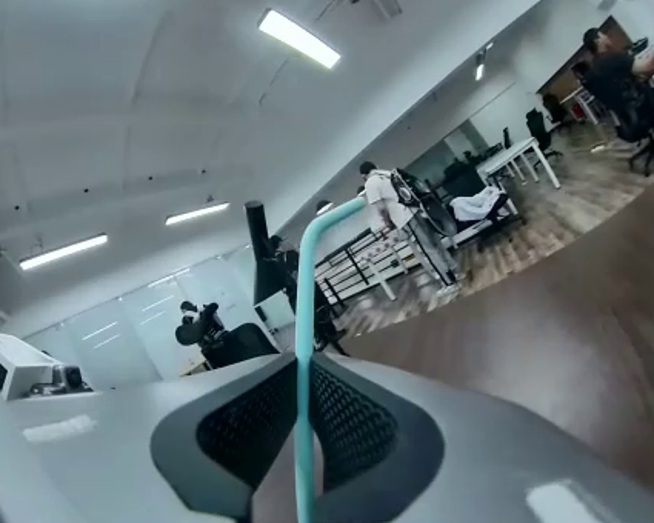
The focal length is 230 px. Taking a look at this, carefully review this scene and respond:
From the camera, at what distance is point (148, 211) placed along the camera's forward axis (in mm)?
3566

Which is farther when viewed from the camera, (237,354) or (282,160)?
(282,160)

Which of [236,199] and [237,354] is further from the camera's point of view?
[236,199]

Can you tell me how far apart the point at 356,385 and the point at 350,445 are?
0.083 ft

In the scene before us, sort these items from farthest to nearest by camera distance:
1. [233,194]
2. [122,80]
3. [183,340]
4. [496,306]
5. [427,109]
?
1. [233,194]
2. [427,109]
3. [122,80]
4. [183,340]
5. [496,306]

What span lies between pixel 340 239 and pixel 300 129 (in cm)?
235.4

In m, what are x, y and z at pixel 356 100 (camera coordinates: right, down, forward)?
(0.481, -2.443, 3.091)

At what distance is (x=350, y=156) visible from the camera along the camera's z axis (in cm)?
358.4

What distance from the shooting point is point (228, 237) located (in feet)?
16.020

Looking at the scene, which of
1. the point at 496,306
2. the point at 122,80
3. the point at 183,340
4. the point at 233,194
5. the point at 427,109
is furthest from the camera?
the point at 233,194

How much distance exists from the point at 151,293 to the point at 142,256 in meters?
0.708

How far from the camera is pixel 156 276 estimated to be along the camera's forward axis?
352.4cm

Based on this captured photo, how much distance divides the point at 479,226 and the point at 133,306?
5333 mm

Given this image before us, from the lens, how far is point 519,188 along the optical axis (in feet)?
11.076

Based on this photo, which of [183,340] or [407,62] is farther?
[407,62]

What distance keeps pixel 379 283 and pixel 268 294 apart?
3.844m

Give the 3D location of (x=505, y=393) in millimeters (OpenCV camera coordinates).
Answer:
(248, 186, 264)

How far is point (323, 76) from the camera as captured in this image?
2.993 meters

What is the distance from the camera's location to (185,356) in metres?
3.371

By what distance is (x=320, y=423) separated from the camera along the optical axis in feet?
0.321

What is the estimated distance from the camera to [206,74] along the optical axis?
2.134 meters

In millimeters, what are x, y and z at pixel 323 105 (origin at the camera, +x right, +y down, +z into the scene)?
(-20, -2499, 3275)

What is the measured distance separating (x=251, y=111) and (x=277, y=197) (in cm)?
175.3
